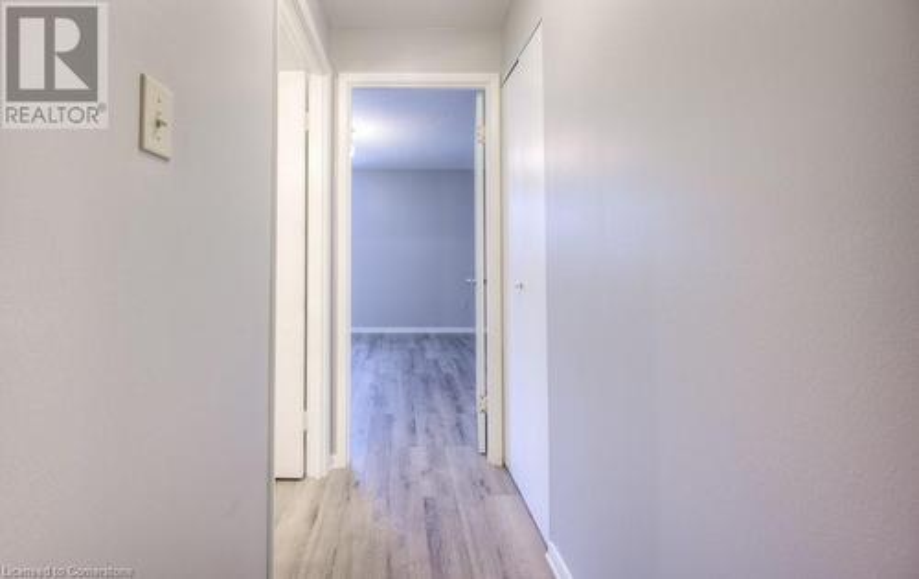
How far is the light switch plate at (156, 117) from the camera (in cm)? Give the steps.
Edges: (157, 79), (156, 157)
Real size ≈ 12.8 cm
Apparent size = sqrt((157 - 156)^2 + (157 - 79)^2) = 78 px
Focal length ≈ 490 px
Distance from the camera = focal length * real size / apparent size = 490 * 12.8 / 78 = 80.4 cm
